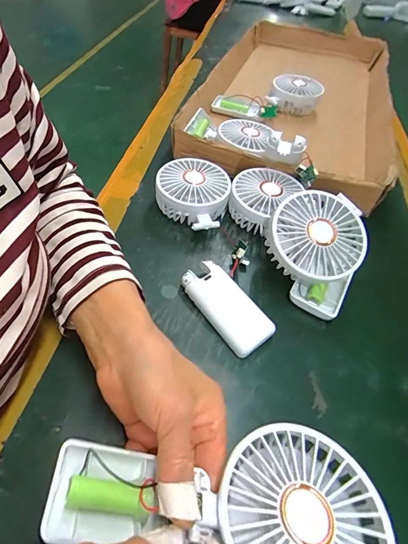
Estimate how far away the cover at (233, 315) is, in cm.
31.8
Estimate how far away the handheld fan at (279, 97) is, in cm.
58.7
